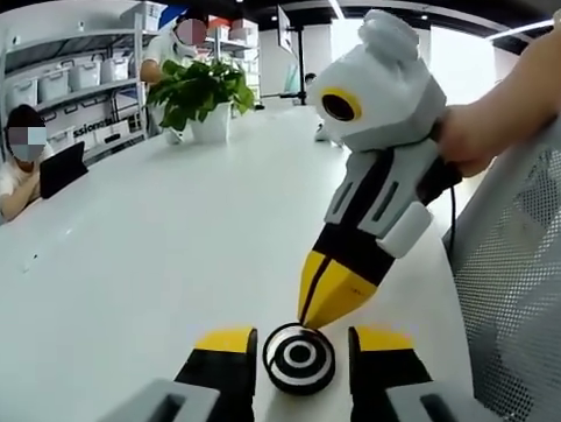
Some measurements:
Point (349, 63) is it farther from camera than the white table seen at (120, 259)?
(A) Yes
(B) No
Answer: (B) No
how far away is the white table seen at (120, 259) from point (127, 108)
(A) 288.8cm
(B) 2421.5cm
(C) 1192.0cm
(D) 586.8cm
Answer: (A) 288.8cm
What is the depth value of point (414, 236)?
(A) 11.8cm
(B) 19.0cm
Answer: (A) 11.8cm
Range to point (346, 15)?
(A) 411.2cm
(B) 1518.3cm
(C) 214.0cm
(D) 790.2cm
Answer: (A) 411.2cm
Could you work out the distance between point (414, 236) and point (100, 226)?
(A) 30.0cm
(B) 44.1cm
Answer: (B) 44.1cm
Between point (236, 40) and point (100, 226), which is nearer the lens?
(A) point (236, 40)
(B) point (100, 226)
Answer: (B) point (100, 226)
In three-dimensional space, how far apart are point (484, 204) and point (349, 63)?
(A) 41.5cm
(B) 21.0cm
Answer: (B) 21.0cm
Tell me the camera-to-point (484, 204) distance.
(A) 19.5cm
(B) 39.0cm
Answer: (A) 19.5cm
